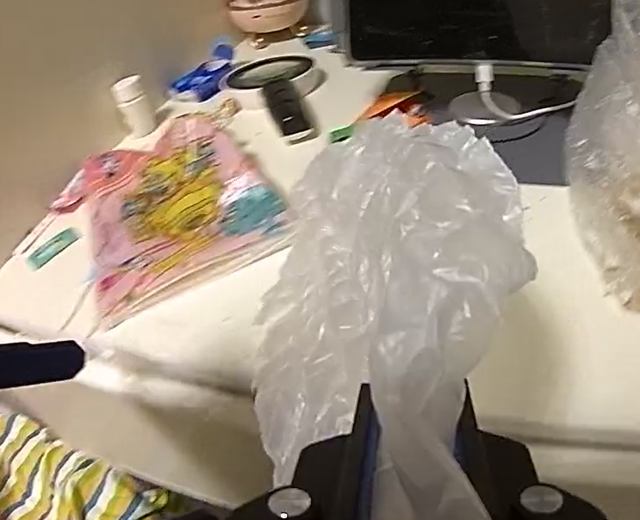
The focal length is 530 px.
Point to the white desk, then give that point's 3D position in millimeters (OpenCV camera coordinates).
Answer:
(631, 386), at (154, 64, 225)

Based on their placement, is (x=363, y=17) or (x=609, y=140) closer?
(x=609, y=140)

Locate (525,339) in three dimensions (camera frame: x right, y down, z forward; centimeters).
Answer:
(10.8, 4.2, 26.2)

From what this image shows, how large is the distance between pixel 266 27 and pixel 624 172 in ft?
1.786

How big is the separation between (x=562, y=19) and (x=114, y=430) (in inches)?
18.30

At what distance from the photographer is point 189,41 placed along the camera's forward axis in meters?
0.629

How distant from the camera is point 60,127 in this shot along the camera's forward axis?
466mm

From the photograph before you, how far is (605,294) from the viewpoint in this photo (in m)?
0.272

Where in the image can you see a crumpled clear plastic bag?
(399, 256)

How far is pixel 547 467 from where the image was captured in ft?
0.732

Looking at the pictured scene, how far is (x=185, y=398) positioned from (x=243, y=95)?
1.118 ft

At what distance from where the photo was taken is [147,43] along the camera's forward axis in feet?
1.841

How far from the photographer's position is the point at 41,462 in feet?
2.162

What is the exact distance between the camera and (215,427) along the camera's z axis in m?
0.296

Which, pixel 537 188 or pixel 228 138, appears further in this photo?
pixel 228 138

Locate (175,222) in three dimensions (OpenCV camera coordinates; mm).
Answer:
(-111, -29, 394)

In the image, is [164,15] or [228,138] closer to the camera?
[228,138]

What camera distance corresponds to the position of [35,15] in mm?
404

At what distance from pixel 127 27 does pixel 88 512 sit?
0.584 meters
